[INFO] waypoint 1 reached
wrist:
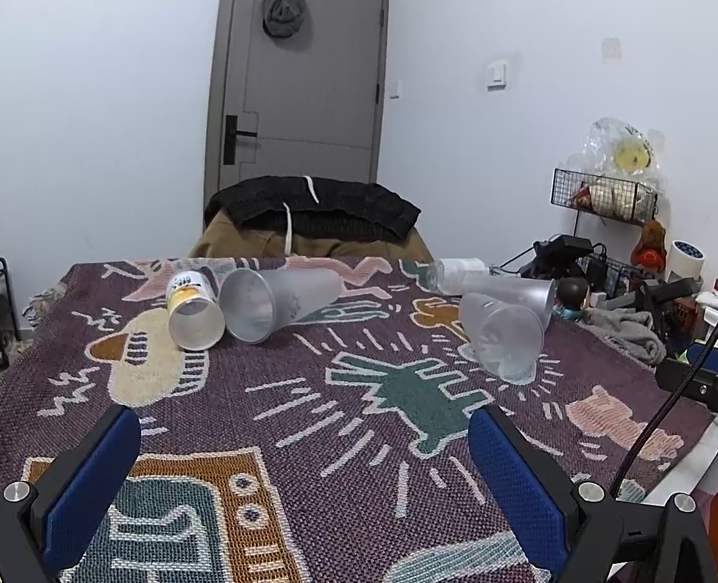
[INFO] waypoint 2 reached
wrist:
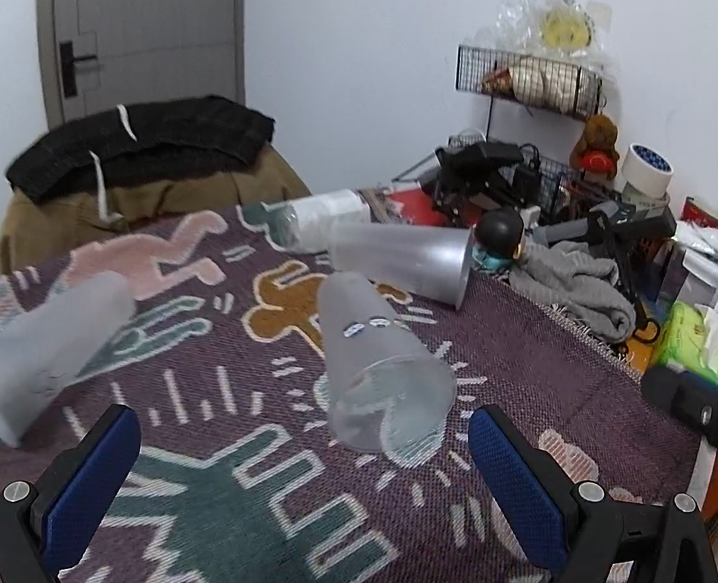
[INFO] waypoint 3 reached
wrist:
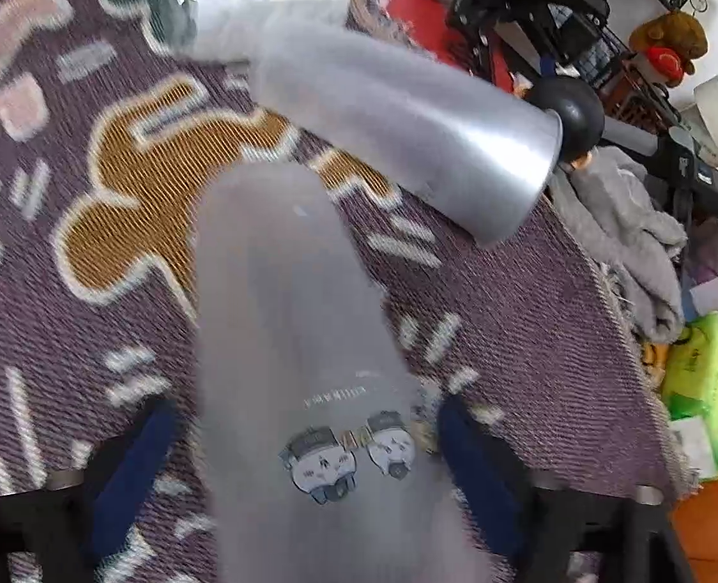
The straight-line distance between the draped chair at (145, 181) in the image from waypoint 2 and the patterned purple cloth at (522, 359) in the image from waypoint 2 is 24.5 inches.
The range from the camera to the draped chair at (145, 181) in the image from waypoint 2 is 22.9 inches.
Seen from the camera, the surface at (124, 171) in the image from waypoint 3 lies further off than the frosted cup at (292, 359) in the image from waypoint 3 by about 1.6 inches.
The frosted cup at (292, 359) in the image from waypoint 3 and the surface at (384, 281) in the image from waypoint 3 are 3.3 inches apart.
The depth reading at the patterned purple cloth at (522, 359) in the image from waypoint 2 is 13.8 inches.
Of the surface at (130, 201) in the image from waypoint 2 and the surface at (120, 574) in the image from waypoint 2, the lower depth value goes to the surface at (120, 574) in the image from waypoint 2.
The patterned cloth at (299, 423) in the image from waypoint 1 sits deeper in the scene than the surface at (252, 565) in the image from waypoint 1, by 5.5 inches.
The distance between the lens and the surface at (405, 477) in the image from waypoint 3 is 3.9 inches.
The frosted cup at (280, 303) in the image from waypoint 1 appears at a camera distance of 17.0 inches.
